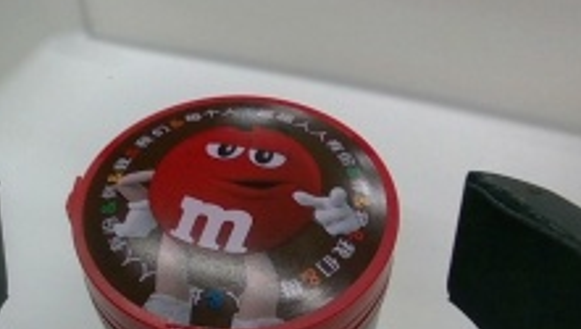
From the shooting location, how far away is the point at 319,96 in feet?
0.84

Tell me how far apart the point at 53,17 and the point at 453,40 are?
0.613 ft

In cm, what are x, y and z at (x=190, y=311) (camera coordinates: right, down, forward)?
(-1.7, 2.5, 9.4)

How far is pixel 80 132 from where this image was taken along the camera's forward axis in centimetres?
23.9

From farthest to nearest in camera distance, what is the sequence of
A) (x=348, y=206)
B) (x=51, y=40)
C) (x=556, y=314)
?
(x=51, y=40) → (x=348, y=206) → (x=556, y=314)

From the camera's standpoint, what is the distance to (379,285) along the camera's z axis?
10.7cm

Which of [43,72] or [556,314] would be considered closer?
[556,314]

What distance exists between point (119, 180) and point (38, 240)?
0.344 feet

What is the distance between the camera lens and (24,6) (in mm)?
259

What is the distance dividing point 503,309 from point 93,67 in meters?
0.23

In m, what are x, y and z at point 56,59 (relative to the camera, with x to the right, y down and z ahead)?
(-0.118, -0.053, 0.274)

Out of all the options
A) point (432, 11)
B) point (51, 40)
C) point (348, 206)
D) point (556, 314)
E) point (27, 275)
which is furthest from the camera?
point (51, 40)

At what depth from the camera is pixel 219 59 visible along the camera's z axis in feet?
0.90

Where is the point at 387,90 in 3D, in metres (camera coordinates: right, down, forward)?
(0.040, -0.031, 0.256)

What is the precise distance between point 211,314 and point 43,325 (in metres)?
0.11

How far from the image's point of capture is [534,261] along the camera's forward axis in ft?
0.29

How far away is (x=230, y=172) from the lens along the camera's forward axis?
11.4 centimetres

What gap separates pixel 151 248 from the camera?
0.10 meters

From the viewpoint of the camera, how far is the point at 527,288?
9.0 cm

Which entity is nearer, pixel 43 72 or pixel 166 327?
pixel 166 327

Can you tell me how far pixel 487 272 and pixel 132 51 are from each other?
22.8 cm

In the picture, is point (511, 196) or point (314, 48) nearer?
point (511, 196)

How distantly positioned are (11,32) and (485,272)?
237 mm
